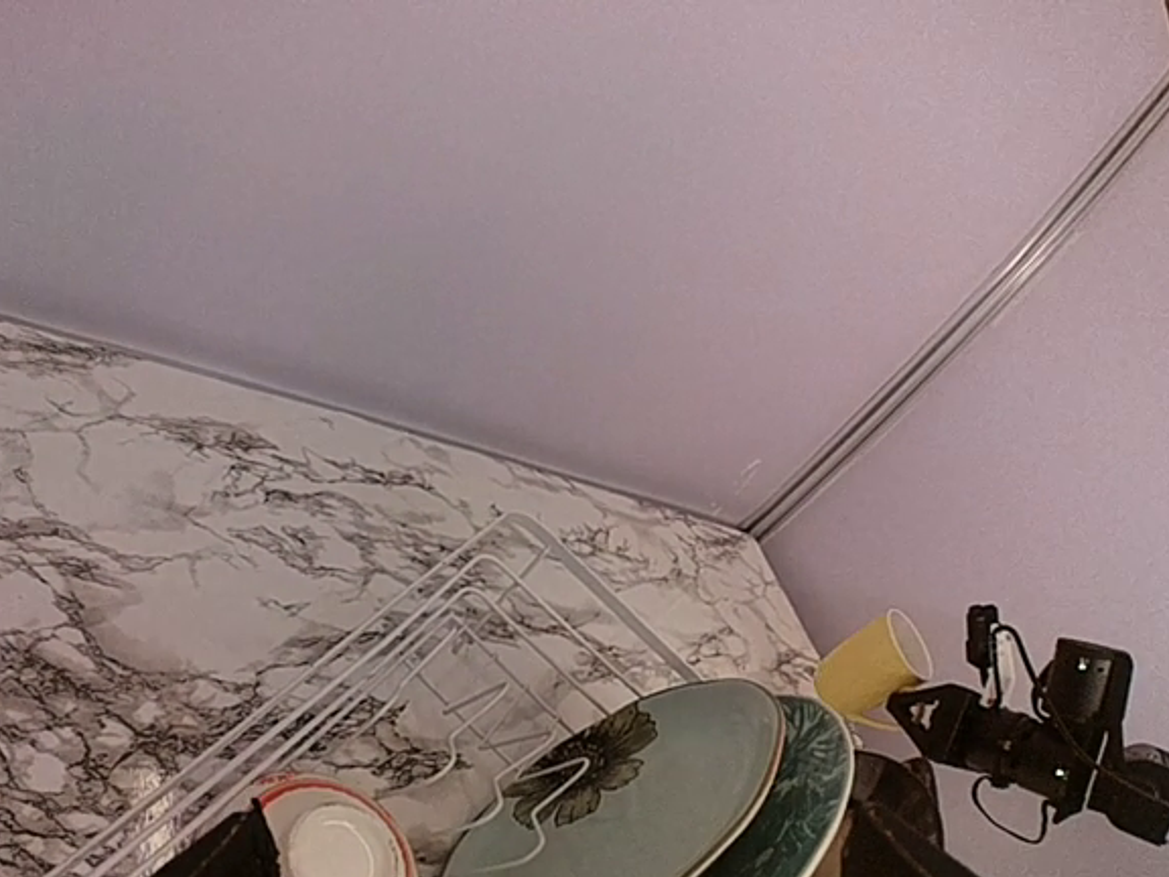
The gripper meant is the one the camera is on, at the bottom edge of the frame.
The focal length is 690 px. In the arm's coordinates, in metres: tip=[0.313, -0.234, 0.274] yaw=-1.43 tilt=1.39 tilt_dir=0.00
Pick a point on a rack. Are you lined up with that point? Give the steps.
Rack: at (508, 648)
Spot straight below the gripper: below the picture
Gap right in the picture ~ 0.145 m
Gap up in the picture ~ 0.296 m
Picture right, in the arm's axes = (cos(yaw), sin(yaw)) = (cos(-1.43), sin(-1.43)) = (0.140, -0.990)
Picture up, in the arm's axes = (-sin(yaw), cos(yaw)) = (0.990, 0.140)
Move = gap right * picture right + gap up * picture up = 0.145 * (0.140, -0.990) + 0.296 * (0.990, 0.140) = (0.313, -0.102) m
New position = tip + move = (0.313, -0.234) + (0.313, -0.102) = (0.626, -0.336) m
Length of the move = sqrt(0.313**2 + (-0.102)**2) = 0.329 m
Lined up (within 0.02 m)? 0.329 >= 0.02, so no
